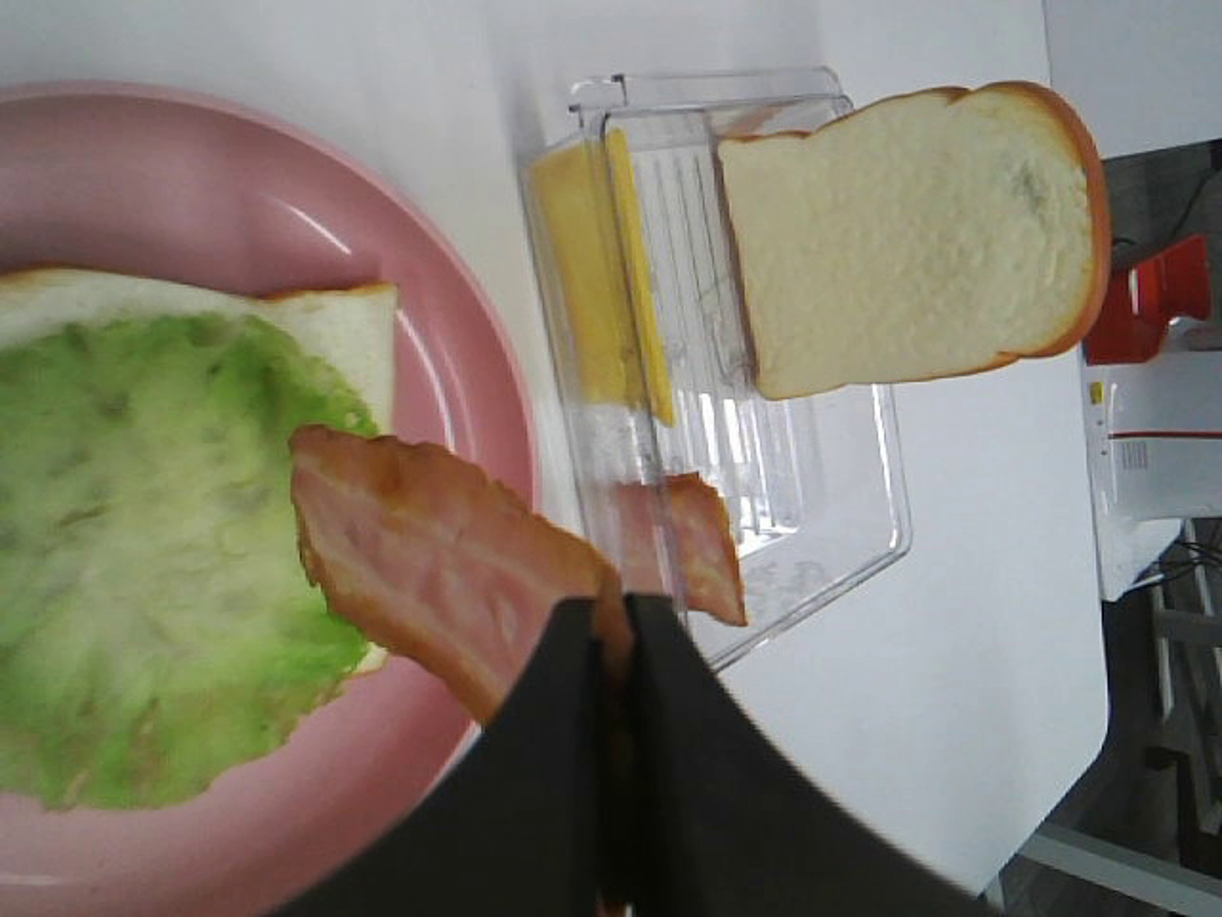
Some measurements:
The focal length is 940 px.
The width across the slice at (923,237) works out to 13.2 cm.
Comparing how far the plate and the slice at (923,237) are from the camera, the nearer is the plate.
